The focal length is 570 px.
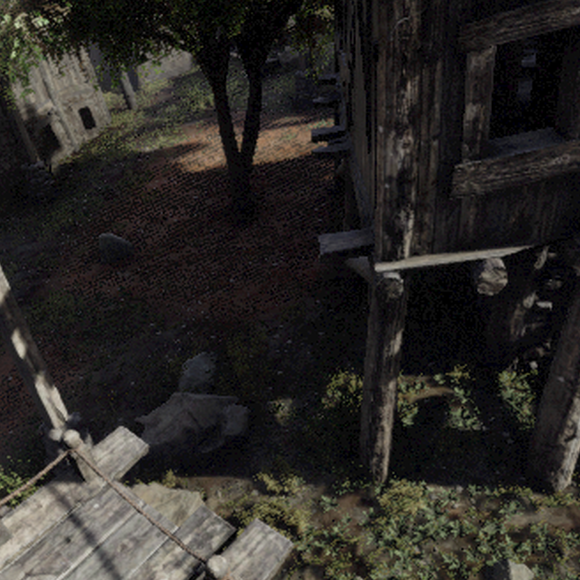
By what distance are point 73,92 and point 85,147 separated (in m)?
2.05

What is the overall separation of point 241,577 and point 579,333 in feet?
15.0

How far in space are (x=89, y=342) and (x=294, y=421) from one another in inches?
205

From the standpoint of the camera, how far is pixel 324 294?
12052mm

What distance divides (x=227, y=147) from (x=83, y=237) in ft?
16.9

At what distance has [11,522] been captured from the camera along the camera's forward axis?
18.2ft

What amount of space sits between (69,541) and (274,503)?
3182 millimetres

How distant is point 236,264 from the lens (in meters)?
13.9

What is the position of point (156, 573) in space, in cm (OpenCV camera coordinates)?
(-135, 286, 527)

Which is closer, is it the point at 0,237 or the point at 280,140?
the point at 0,237

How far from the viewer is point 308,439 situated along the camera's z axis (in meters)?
8.77

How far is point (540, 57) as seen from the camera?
7.62 metres

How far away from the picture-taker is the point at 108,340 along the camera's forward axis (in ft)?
39.4

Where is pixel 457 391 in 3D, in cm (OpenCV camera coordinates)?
(266, 171, 942)

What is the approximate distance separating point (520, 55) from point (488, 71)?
4.78m

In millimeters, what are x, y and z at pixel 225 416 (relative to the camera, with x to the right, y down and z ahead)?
(-1070, 2064, 8878)

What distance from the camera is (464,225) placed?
20.7 feet

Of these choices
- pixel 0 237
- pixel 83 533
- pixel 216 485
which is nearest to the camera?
pixel 83 533

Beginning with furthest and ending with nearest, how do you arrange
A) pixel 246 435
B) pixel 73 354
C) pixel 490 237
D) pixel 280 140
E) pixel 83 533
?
pixel 280 140, pixel 73 354, pixel 246 435, pixel 490 237, pixel 83 533

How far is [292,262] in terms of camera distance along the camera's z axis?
534 inches

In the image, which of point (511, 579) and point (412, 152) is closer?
point (412, 152)

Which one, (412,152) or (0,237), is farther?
(0,237)

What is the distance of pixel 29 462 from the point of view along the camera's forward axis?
8.67 m
